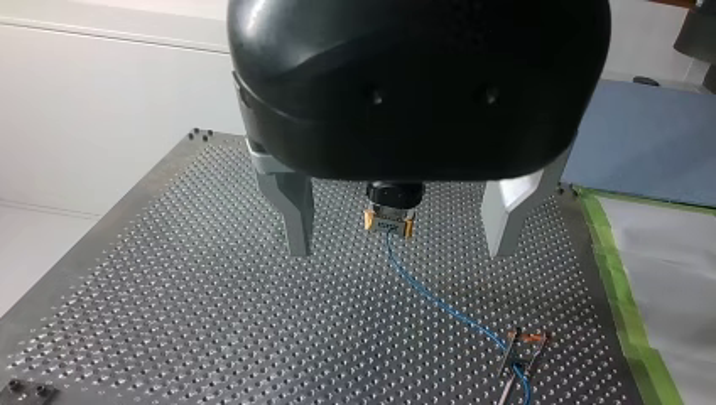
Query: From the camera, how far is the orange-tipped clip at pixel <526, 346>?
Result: roughly 0.678 meters
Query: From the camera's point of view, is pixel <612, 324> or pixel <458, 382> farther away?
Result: pixel <612, 324>
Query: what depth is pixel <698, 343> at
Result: roughly 0.719 meters
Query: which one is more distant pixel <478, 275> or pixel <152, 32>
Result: pixel <152, 32>
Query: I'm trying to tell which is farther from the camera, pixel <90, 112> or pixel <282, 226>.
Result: pixel <90, 112>
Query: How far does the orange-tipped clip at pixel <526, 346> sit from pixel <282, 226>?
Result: roughly 0.415 meters
